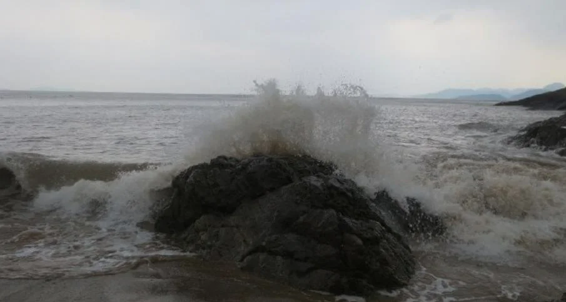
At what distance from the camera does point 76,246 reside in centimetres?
571

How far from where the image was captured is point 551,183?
8.34 metres

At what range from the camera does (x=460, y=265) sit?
17.6 feet

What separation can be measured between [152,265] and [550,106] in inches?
2023

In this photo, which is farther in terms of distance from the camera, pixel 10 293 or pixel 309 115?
pixel 309 115

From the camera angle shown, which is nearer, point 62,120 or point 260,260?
point 260,260

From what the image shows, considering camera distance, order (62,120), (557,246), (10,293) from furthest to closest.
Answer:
(62,120)
(557,246)
(10,293)

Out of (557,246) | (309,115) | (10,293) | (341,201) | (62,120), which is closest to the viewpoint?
(10,293)

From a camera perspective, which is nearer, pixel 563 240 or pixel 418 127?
pixel 563 240

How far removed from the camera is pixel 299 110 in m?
7.46

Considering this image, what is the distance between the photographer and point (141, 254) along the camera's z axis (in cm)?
546

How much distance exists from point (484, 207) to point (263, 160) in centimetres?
423

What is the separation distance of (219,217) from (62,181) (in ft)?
16.8

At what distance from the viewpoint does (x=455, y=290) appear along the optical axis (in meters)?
4.61

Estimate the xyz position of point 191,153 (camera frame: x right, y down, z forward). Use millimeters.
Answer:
(-1702, 41, 7738)

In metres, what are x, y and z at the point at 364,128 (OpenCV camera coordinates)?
(1.54, -0.42, 7.86)

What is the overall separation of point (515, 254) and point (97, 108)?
125 ft

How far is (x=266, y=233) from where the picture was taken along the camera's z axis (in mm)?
4996

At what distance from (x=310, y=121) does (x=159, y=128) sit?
1524cm

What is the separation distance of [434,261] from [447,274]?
1.45 feet

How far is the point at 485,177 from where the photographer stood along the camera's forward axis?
8375 millimetres

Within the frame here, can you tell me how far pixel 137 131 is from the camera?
62.5 ft

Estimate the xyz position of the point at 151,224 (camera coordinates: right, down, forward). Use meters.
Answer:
(-2.13, 1.19, 6.75)
